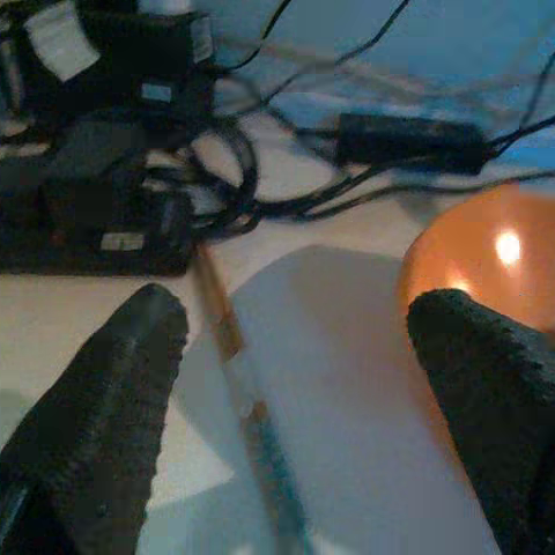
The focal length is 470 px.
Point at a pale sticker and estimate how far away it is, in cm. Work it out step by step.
Position in the image: (60, 43)
Edges: (37, 54), (82, 31)
Apparent span = sqrt((82 - 37)**2 + (54 - 31)**2) = 51 px
True span ~ 3.9 cm
Depth = focal length * true span / apparent span = 470 * 3.9 / 51 = 35.9 cm
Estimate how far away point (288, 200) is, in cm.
34.3
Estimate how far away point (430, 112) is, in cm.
42.3
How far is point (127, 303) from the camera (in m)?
0.096
